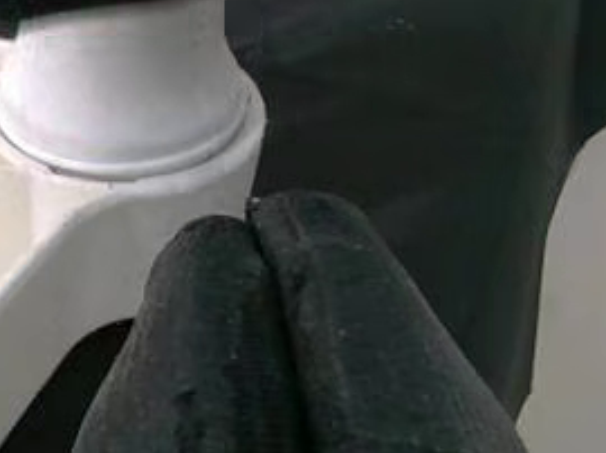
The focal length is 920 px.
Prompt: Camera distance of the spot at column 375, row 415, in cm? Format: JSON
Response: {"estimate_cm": 6.4}

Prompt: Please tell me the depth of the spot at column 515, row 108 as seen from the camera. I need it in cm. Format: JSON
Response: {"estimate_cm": 32.2}

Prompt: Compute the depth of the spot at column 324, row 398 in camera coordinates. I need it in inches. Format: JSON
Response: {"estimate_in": 2.6}

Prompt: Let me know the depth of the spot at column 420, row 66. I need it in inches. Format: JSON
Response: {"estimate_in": 13.0}

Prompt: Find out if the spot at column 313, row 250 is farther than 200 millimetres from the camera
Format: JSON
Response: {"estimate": false}

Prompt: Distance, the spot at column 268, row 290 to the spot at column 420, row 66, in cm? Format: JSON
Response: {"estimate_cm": 26.4}

